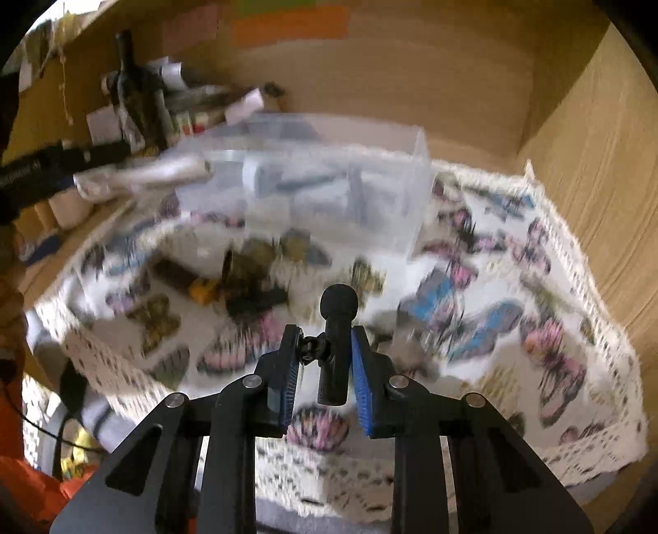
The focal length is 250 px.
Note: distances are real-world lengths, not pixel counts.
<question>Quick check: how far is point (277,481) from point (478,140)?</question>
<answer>Roughly 49.4cm.</answer>
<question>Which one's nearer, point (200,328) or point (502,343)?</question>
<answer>Point (502,343).</answer>
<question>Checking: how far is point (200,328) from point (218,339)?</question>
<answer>Roughly 1.7cm.</answer>
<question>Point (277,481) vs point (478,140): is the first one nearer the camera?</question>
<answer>Yep.</answer>
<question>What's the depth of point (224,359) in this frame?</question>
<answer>Roughly 14.3cm.</answer>
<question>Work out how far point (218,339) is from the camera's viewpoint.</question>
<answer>Roughly 15.2cm.</answer>
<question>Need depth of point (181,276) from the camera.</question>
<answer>Roughly 19.0cm.</answer>
